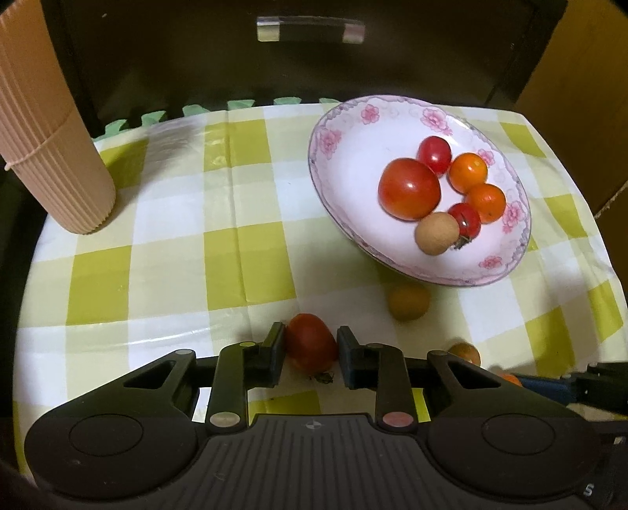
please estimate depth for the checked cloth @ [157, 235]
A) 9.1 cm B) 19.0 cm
B) 19.0 cm
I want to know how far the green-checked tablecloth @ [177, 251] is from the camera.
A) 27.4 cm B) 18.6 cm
B) 18.6 cm
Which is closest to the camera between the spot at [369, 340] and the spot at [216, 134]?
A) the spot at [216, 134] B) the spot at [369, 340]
B) the spot at [369, 340]
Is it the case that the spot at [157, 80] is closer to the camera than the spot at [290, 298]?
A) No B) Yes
A) No
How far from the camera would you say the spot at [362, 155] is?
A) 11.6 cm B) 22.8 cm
B) 22.8 cm
